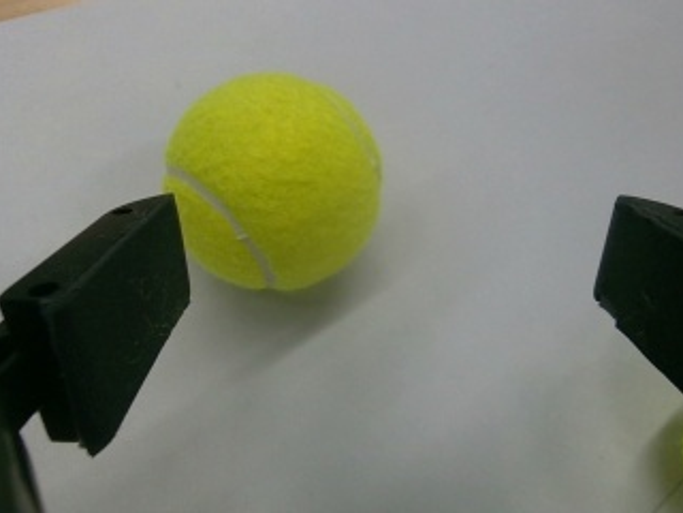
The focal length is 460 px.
Checking: how far is the point at x=440, y=187 from my camera right now, in centimetres?
Answer: about 19.0 centimetres
Depth of the point at x=331, y=210 from the viewer, in centimetres?
Answer: about 12.1 centimetres
The point at x=605, y=195 is less than 50 centimetres from camera, true? Return a boolean.
Answer: true
Next: depth of the point at x=423, y=302 minus depth of the point at x=293, y=140. (in centimetres)
Answer: about 5.1 centimetres
